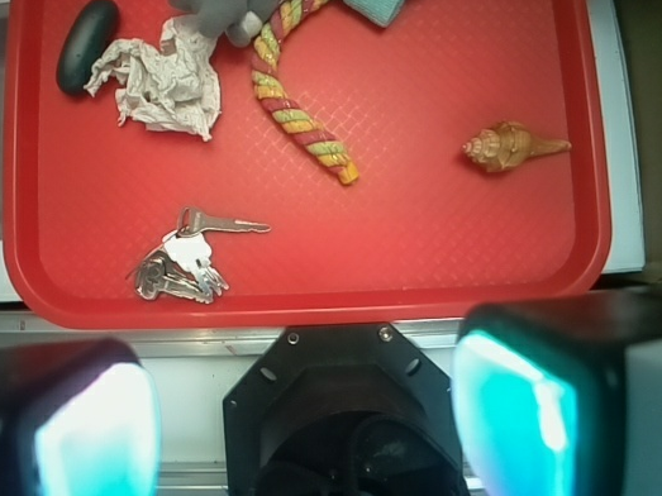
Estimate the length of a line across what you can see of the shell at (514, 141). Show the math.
Physical span ≈ 2.9 cm
Edge pixels: (508, 122), (521, 163)
Apparent span = √((521 - 508)² + (163 - 122)²) = 43 px
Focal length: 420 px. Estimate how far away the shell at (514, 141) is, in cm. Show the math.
Depth = focal length · physical span / apparent span = 420 · 2.9 / 43 = 28.3 cm
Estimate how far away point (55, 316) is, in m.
0.285
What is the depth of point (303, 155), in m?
0.300
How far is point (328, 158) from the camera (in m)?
0.286
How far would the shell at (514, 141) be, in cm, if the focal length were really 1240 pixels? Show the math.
Depth = focal length · physical span / apparent span = 1240 · 2.9 / 43 = 83.6 cm
